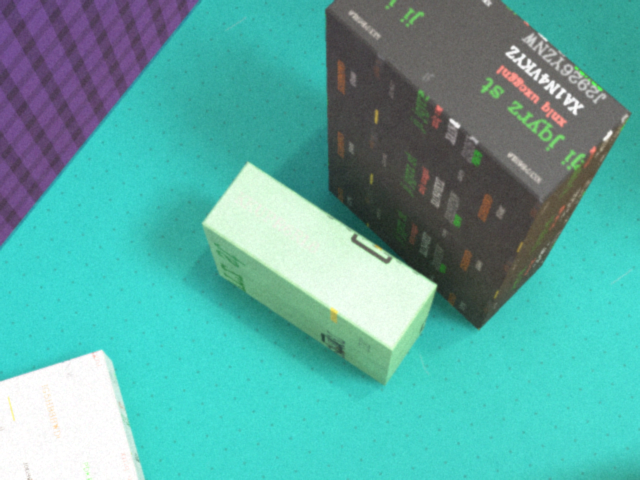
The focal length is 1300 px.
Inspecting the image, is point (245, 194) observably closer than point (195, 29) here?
Yes

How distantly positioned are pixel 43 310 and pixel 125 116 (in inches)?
3.57

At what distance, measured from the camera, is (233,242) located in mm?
464

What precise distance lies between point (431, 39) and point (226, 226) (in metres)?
0.12

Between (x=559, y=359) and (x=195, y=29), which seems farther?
(x=195, y=29)

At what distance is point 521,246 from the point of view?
1.342 feet

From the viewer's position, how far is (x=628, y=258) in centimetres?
53.8

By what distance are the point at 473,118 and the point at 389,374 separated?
0.16 meters

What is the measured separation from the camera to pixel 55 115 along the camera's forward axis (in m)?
1.29

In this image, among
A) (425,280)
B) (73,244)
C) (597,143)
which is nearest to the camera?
(597,143)

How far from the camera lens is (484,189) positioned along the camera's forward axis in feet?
1.29

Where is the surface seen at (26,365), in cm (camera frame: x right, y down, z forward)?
(-11.9, 5.1, 52.8)

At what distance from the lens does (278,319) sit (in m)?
0.53

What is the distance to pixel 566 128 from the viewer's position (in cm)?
37.1

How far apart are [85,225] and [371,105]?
0.18 meters

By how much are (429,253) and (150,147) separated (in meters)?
0.14

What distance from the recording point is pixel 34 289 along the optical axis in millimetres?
537

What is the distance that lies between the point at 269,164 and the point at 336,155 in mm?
62

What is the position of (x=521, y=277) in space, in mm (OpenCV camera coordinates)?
(77, 14, 499)

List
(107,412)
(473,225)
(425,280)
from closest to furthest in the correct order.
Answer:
(473,225)
(425,280)
(107,412)

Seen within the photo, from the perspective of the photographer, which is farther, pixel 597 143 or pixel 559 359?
pixel 559 359

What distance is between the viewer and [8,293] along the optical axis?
0.54 metres

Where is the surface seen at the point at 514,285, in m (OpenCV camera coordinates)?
(0.075, 0.018, 0.501)
